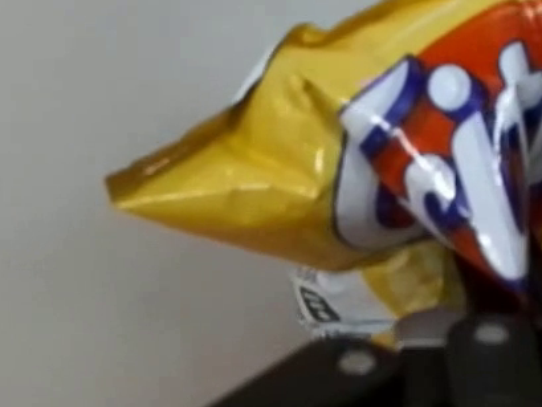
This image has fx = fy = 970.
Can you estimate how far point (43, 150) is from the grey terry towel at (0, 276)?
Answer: no grey terry towel in view
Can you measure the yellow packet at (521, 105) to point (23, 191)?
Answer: 4.8 in
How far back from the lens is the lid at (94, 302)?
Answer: lid not visible
